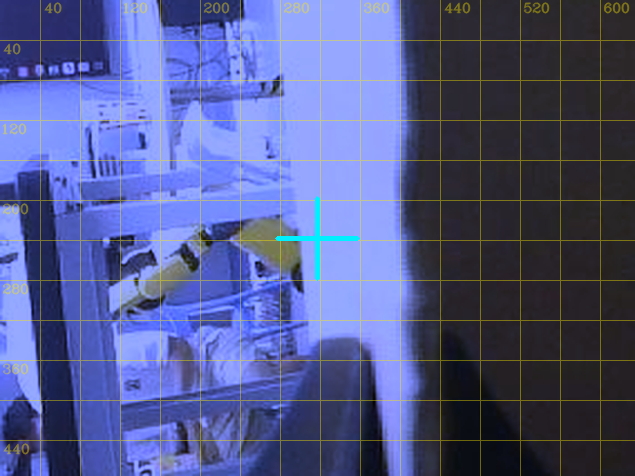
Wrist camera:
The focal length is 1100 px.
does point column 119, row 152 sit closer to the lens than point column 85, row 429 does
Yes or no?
No.
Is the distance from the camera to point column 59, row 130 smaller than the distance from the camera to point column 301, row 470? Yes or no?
No.
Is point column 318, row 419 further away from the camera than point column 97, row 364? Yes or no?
No.
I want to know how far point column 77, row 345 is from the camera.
43.1 in.
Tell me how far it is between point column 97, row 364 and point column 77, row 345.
1.1 in.
